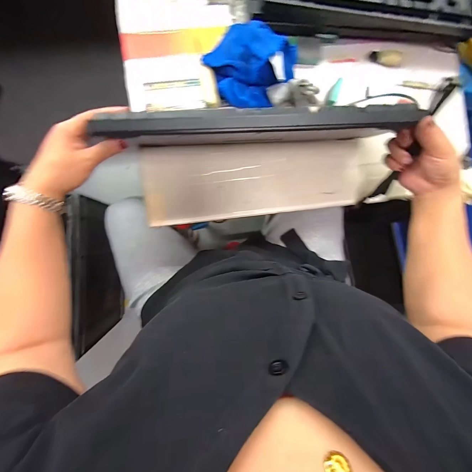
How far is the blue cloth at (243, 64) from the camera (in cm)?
40.0
